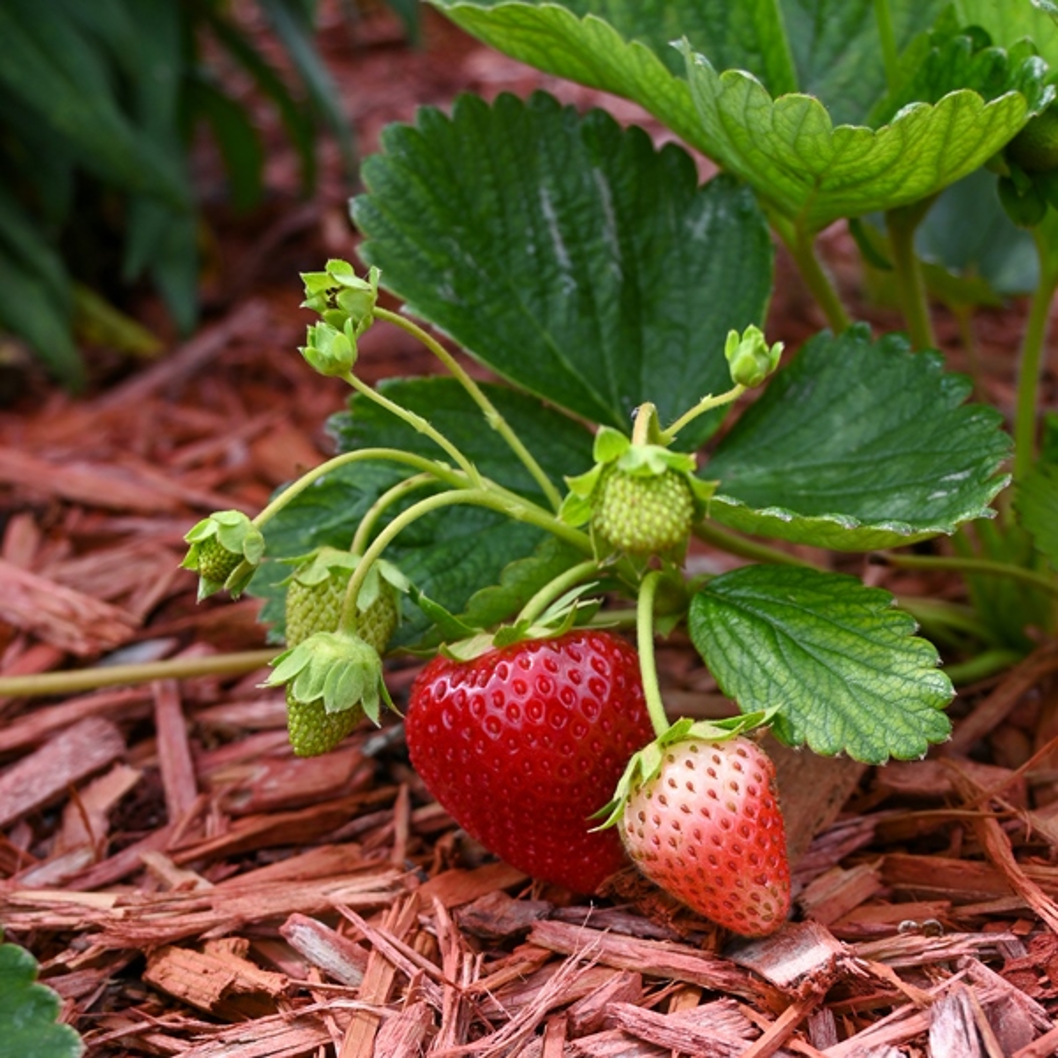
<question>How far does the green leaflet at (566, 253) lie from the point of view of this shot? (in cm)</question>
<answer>37.6</answer>
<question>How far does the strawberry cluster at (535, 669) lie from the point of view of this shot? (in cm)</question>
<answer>30.9</answer>
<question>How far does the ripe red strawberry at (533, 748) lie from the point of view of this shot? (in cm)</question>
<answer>30.8</answer>
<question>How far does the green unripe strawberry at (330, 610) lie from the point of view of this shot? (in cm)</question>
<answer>31.6</answer>
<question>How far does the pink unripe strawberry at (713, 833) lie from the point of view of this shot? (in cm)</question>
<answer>29.4</answer>
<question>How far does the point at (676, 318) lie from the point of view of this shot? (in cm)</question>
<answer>37.6</answer>
